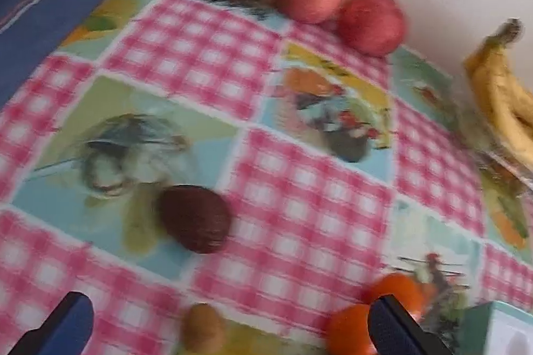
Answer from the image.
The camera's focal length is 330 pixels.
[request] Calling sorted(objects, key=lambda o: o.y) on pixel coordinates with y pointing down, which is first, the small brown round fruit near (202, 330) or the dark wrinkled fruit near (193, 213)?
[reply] The dark wrinkled fruit.
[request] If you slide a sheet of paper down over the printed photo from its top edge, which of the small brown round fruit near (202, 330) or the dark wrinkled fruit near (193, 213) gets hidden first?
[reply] The dark wrinkled fruit.
